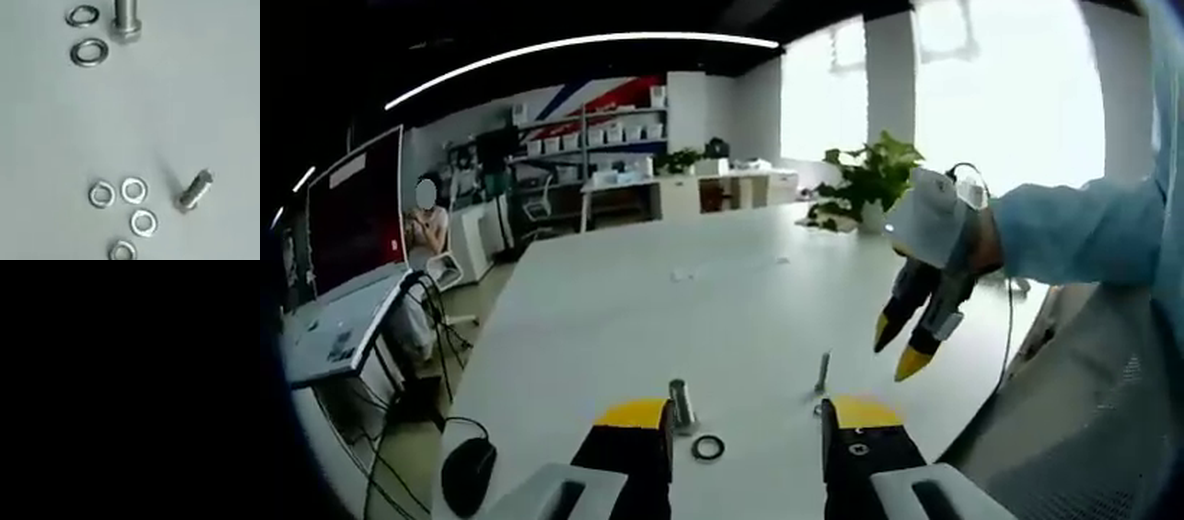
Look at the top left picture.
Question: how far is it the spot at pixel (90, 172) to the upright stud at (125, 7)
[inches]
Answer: 5.6in

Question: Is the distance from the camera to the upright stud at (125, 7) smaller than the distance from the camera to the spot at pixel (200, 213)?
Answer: No

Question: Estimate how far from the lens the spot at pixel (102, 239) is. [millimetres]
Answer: 182mm

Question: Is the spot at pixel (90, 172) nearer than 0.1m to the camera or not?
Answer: No

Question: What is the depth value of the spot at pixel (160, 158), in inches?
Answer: 8.2in

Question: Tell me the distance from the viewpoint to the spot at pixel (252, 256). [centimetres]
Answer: 17.6cm

